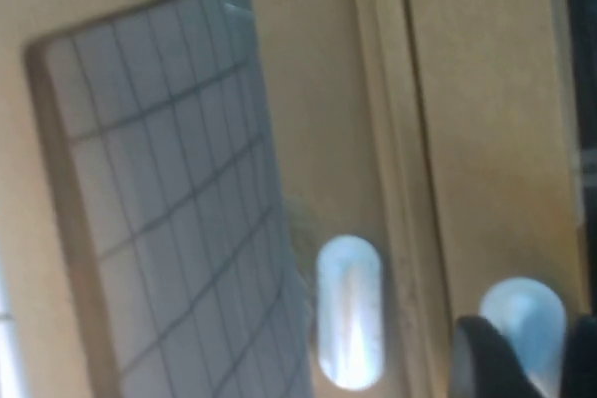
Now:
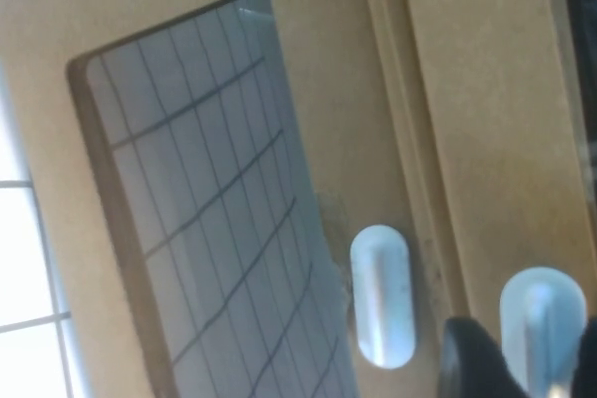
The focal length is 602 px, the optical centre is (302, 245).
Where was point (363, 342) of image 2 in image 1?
[325, 360]
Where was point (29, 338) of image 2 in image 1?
out of view
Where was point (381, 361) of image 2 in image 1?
[343, 381]
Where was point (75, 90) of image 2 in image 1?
[31, 71]
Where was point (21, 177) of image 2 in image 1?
out of view
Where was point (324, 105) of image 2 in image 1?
[299, 105]
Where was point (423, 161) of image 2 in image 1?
[401, 171]
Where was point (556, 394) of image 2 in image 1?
out of view
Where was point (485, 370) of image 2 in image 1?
on the gripper
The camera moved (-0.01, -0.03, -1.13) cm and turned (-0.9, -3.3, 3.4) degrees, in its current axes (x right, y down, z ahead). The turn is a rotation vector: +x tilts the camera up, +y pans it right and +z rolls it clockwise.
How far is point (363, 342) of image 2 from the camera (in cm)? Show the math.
Same point in image 1: (325, 360)
Lens distortion: small
Without the rotation = (325, 360) rotated by (0.9, 3.3, -3.4) degrees = (366, 348)
Parallax in y = 348 − 342 = 6 px, too small to triangulate
Estimated depth ≈ 16.9 cm
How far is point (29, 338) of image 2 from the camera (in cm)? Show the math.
Same point in image 1: out of view, so can't triangulate
Estimated depth ≈ 20.6 cm
